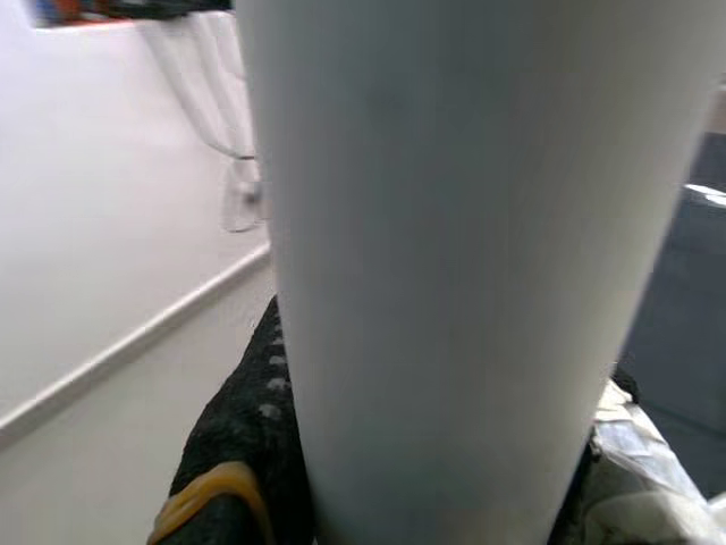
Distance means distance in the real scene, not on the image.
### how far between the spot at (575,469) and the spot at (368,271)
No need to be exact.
~4 cm

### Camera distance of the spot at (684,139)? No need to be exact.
~5 cm

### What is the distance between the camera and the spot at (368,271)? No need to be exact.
~5 cm

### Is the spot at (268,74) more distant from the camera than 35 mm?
yep

